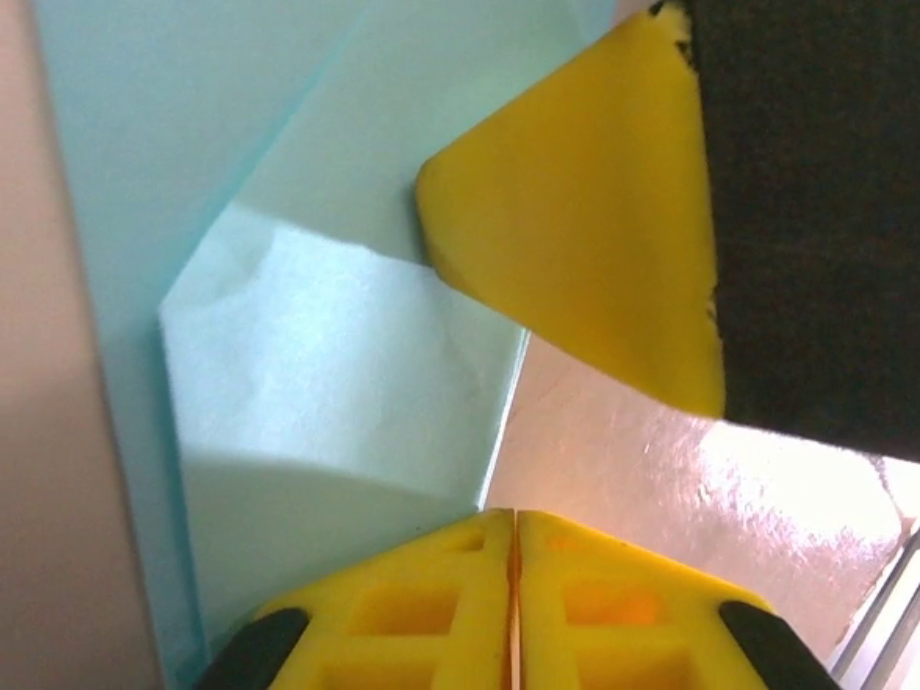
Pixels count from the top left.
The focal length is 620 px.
**The paper at pixel (315, 346), relative to the gripper: left side or right side?**
left

